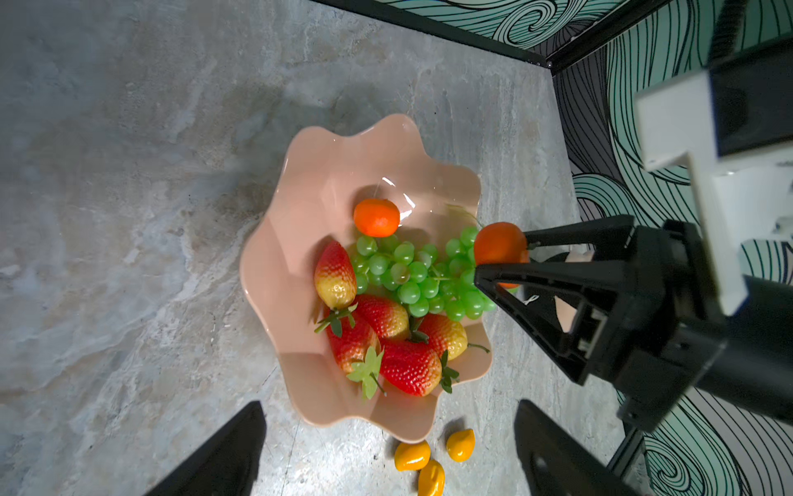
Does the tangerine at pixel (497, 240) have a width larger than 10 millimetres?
Yes

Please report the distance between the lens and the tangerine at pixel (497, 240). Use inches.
7.3 inches

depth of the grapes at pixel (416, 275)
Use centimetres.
25.1 centimetres

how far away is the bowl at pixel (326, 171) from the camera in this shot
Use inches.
9.2 inches

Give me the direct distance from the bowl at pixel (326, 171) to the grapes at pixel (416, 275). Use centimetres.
11.4 centimetres

